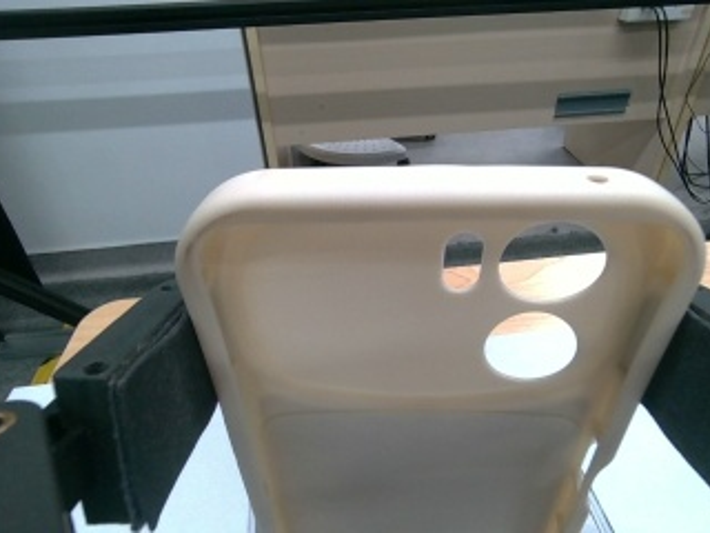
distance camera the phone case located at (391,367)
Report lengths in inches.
Approximately 3.4 in.
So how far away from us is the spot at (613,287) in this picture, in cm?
Roughly 7.8 cm.
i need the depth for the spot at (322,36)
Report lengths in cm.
Roughly 114.8 cm.
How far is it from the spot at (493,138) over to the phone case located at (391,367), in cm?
They're about 212.7 cm apart.
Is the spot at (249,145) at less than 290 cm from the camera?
Yes.
